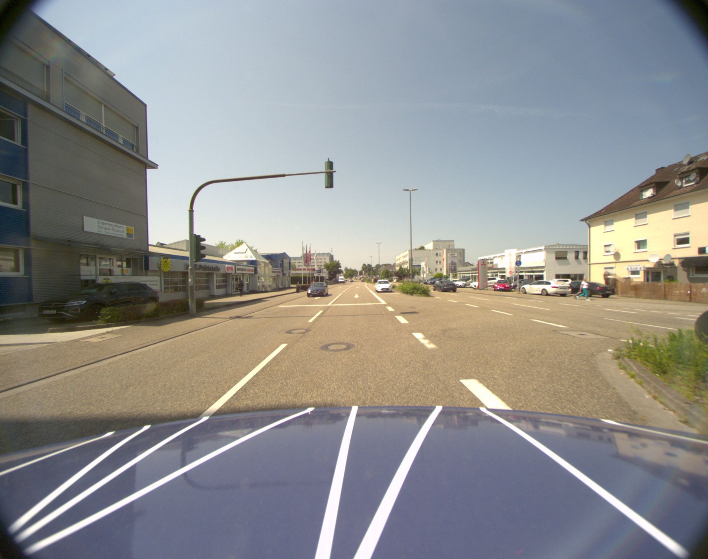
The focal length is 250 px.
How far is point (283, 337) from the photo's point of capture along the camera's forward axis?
24.5 feet

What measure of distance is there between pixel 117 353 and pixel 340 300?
14.0 metres

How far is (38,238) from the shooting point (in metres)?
11.5

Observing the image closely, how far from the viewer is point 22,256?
1117 centimetres

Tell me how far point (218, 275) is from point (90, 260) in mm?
13581

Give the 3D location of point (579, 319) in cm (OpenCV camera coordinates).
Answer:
(933, 154, 1033)

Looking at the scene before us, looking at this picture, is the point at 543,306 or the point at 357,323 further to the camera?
the point at 543,306

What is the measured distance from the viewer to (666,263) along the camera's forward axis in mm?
24481

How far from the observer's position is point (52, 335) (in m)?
7.38

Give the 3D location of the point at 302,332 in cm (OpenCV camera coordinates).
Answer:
(-174, 162, 812)

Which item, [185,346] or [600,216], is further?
[600,216]

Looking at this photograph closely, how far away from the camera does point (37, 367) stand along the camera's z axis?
491 cm

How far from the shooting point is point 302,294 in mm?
27163

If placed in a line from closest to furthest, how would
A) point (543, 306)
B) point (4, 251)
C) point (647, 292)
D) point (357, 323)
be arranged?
point (357, 323) → point (4, 251) → point (543, 306) → point (647, 292)

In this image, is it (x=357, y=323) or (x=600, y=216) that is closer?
(x=357, y=323)

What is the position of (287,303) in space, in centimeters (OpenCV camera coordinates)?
(-497, 156, 1813)

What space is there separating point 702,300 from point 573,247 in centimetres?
2506

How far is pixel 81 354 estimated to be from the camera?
571cm

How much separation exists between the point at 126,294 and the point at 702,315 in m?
27.9

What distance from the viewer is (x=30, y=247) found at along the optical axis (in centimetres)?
1120

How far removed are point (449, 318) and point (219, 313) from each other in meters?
10.8

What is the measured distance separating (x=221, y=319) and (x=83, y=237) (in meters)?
10.2

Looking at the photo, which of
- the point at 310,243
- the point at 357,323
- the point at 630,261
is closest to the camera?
the point at 357,323
